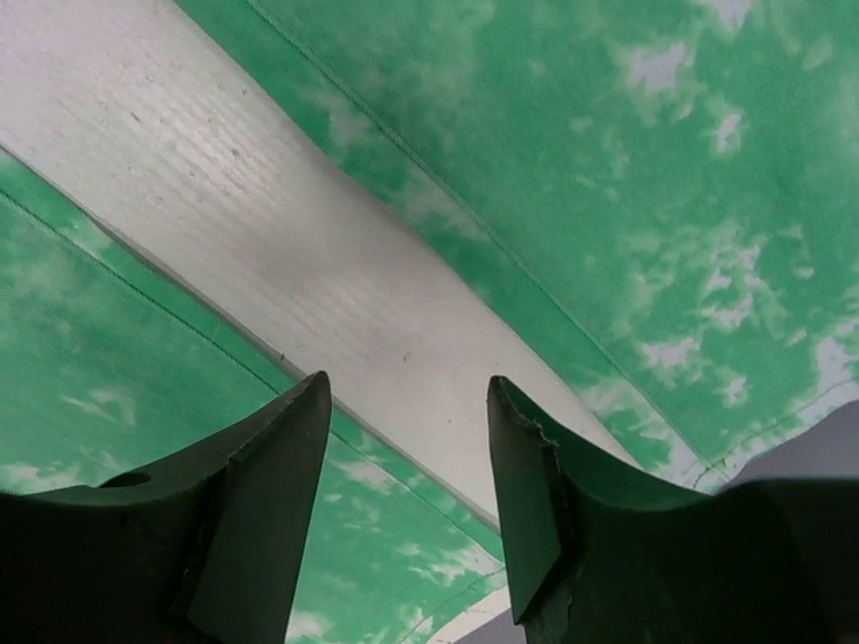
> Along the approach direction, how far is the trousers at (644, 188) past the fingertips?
Ignoring sideways offset, the trousers at (644, 188) are ahead of the fingertips along the tool axis by 6.8 cm.
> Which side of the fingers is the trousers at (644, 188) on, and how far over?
In the left-right direction, the trousers at (644, 188) are displaced from the claw by 7.9 cm to the right.
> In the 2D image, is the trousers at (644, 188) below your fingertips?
No.
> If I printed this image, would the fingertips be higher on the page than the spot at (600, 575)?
Yes.
